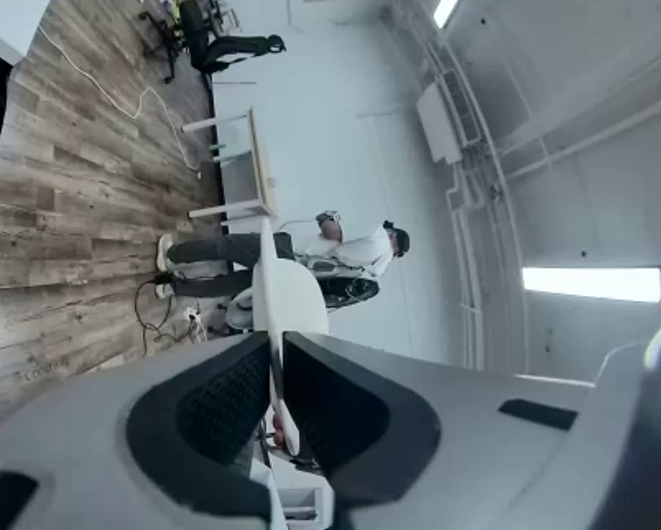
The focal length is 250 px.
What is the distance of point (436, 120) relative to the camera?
8.472ft

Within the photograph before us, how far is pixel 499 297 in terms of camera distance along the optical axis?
9.150 feet

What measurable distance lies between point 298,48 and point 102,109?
3.128 metres

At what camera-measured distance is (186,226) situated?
6.028ft

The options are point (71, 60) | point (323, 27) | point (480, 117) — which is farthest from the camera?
point (323, 27)

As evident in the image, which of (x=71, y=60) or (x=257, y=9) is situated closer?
(x=71, y=60)

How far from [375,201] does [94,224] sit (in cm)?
284.7

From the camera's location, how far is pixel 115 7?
0.665m

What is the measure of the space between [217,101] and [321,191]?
1928 millimetres

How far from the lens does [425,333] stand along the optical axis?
326.1 centimetres

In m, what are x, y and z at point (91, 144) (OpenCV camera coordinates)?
(-1.122, -0.539, 0.741)

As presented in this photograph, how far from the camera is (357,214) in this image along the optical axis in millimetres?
3036

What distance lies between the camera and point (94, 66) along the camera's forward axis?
0.652 meters

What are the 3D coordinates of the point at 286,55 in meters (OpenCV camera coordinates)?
(-0.488, -2.951, 2.719)

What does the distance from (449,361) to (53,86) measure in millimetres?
4471

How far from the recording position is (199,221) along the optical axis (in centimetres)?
213.8

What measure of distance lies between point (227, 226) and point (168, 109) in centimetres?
149.0

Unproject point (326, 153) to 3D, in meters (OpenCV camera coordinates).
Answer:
(-0.014, -1.376, 2.923)

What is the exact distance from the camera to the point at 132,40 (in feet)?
3.018

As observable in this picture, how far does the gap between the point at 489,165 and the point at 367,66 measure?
2.108 m

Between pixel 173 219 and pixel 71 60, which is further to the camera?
pixel 173 219

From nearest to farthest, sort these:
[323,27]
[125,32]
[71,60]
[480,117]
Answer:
[71,60] < [125,32] < [480,117] < [323,27]

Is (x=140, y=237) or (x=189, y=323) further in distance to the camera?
(x=189, y=323)
